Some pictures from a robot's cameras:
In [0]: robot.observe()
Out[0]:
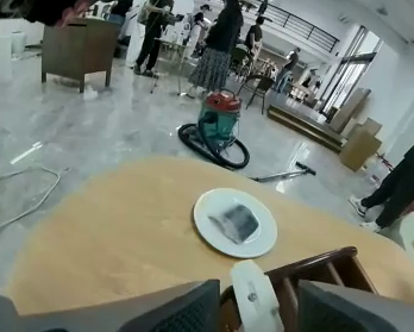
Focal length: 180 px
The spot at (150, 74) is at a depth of 3.2 meters.
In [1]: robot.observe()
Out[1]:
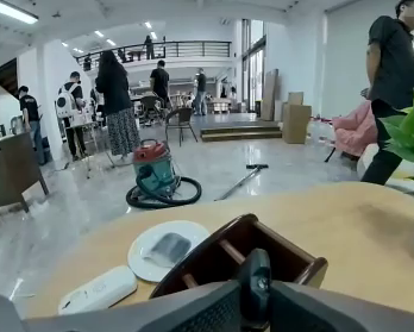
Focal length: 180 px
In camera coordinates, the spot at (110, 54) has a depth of 2.2 meters.
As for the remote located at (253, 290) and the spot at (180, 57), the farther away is the spot at (180, 57).
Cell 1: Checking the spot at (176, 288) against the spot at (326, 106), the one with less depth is the spot at (176, 288).
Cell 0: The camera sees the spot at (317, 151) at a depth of 2.6 meters.
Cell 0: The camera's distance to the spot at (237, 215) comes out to 0.3 meters.
